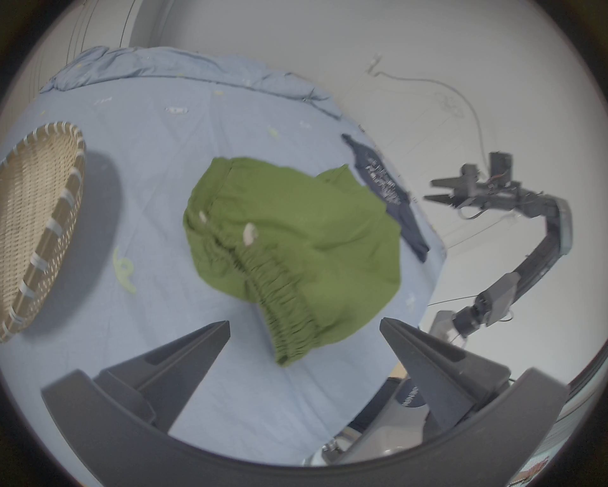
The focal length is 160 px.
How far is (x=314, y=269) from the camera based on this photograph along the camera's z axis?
152 millimetres

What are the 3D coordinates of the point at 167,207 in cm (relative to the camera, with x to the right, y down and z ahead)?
(-16.6, -4.3, 16.1)

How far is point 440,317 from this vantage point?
1.325 feet

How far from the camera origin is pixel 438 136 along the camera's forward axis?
2.141ft

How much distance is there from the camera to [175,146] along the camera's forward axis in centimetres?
19.9

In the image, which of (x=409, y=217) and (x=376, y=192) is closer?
(x=376, y=192)

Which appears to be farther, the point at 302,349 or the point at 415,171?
the point at 415,171

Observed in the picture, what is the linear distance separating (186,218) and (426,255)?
0.656 metres

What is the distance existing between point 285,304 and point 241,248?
0.055m

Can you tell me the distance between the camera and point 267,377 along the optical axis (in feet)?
0.458

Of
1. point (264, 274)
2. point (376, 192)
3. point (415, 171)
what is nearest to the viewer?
point (264, 274)

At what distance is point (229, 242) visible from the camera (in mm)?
122

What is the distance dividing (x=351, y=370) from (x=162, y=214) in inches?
12.53

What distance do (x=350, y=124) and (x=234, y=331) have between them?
1210mm

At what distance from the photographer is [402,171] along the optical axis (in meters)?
0.881

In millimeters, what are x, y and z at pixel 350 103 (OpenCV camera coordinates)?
(366, -1099, 1024)

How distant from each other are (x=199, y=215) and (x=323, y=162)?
371 millimetres

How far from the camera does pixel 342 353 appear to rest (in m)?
0.196

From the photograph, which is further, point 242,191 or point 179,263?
point 242,191

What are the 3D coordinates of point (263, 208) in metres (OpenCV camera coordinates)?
(-0.048, -0.041, 0.190)

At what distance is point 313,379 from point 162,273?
0.676ft

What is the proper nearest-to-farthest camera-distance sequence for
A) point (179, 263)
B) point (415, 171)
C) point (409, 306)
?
point (179, 263)
point (409, 306)
point (415, 171)

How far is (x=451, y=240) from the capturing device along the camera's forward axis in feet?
2.364
